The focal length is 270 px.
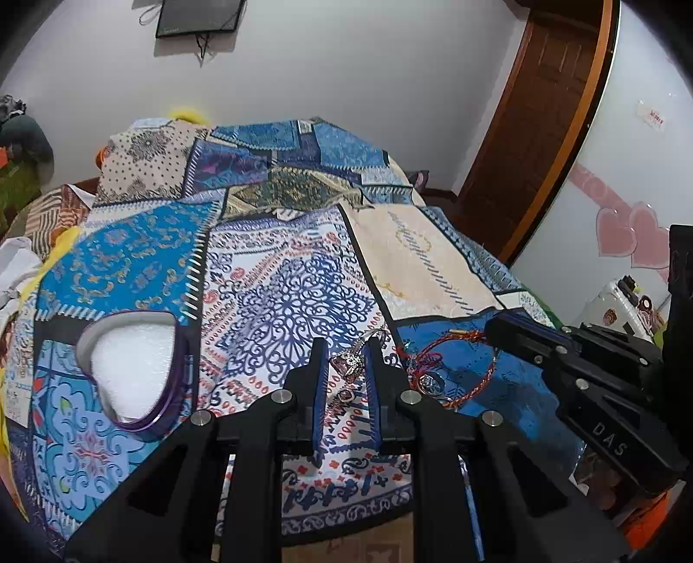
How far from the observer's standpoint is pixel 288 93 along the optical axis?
1.143 metres

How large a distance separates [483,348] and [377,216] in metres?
0.242

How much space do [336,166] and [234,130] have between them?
32.2 cm

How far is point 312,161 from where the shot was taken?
0.623m

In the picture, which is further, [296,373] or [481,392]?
[481,392]

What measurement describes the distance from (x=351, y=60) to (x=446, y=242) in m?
1.371

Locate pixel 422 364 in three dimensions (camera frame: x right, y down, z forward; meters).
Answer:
(0.055, 0.062, 0.184)

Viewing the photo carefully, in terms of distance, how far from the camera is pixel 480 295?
0.936 ft

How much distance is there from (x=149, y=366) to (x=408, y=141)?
6.298ft

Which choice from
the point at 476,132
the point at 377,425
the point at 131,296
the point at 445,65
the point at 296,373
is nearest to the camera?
the point at 377,425

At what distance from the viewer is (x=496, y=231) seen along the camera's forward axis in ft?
5.575

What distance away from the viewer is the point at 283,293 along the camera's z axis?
0.208 meters

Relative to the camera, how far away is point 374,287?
0.238 metres

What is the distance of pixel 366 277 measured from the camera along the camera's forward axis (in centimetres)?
24.7

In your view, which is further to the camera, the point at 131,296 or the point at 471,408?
the point at 131,296

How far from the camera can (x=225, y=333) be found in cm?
20.8

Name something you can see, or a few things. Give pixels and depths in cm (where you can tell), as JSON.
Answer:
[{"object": "round silver ring", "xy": [426, 380]}, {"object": "dark pink stone", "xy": [348, 363]}, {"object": "patchwork cloth", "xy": [277, 277], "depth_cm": 23.6}]

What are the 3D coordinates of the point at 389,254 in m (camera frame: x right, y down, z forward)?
(0.048, -0.029, 0.303)
